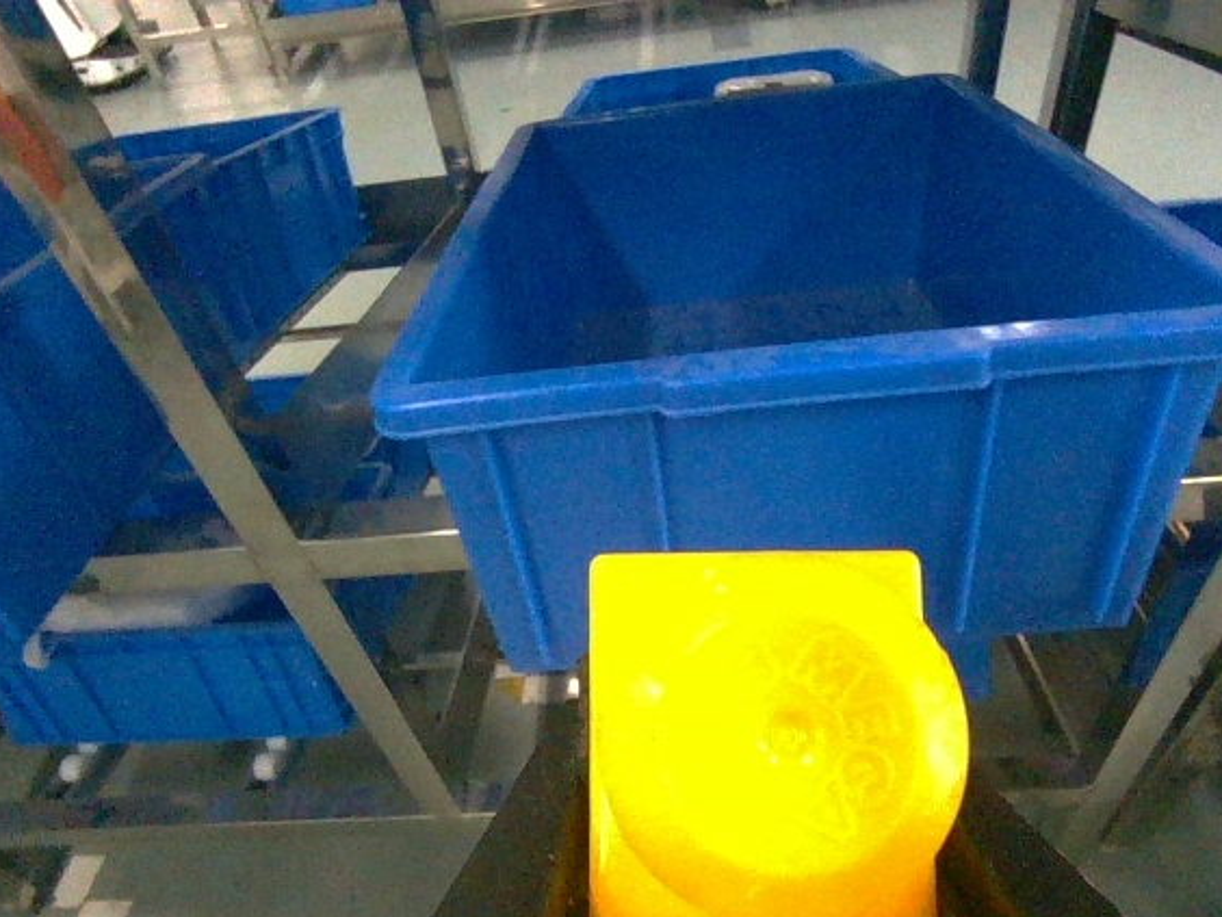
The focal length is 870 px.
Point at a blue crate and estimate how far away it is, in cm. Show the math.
Position in the image: (627, 92)
Edges: (575, 98), (872, 62)
Apparent size = √((872 − 575)² + (98 − 62)²) = 299 px
Real size ≈ 33.5 cm
Distance = focal length × real size / apparent size = 870 × 33.5 / 299 = 97.5 cm
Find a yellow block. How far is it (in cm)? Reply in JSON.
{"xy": [781, 716], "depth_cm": 6.8}
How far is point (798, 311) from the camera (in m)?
0.759
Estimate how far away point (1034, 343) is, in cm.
31.5
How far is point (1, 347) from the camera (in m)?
0.507
